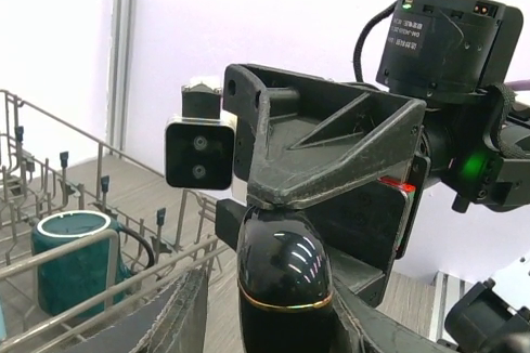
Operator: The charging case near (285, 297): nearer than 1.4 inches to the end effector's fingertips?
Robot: no
